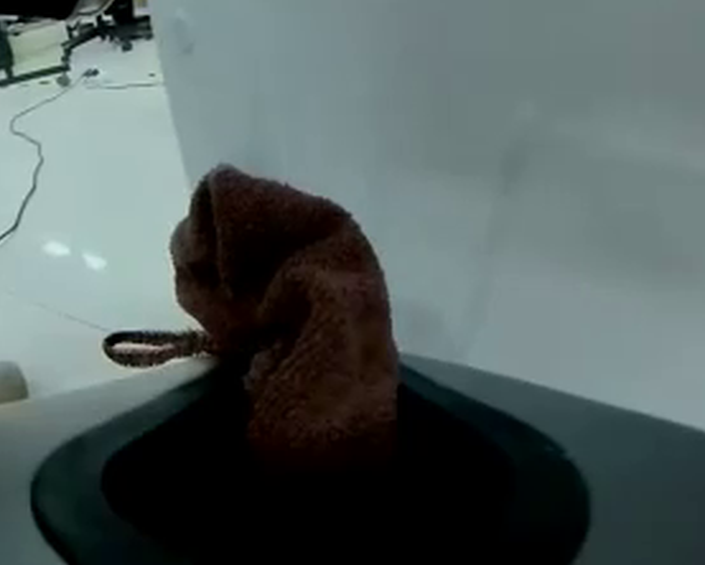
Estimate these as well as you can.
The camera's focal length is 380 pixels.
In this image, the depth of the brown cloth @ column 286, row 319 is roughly 10 cm.
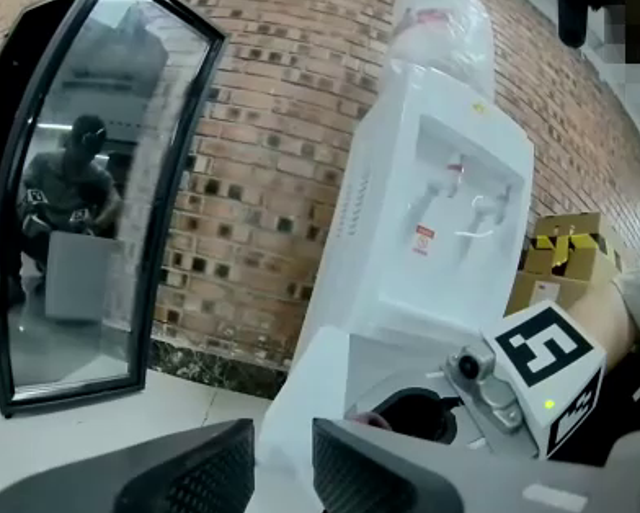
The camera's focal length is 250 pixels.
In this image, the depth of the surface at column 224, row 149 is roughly 70 cm.
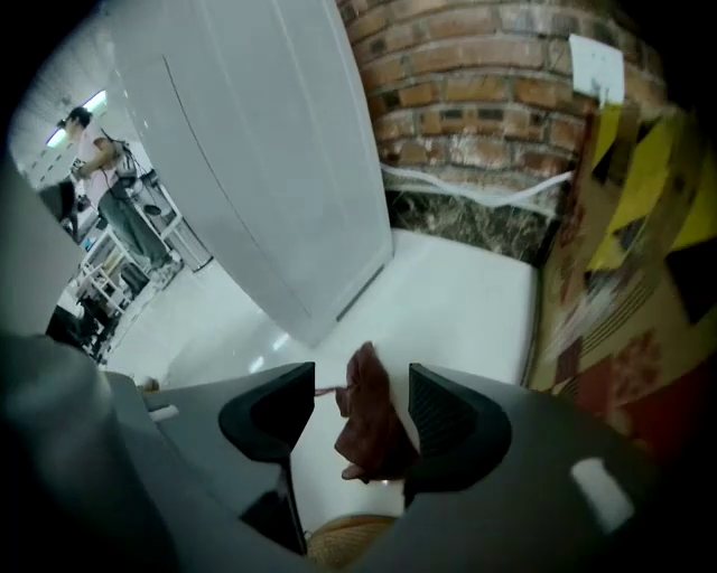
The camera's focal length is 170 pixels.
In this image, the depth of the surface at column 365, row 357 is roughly 25 cm.
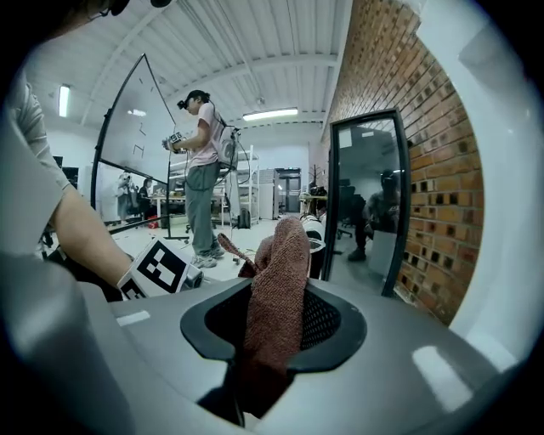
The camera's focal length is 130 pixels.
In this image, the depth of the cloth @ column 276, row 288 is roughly 8 cm.
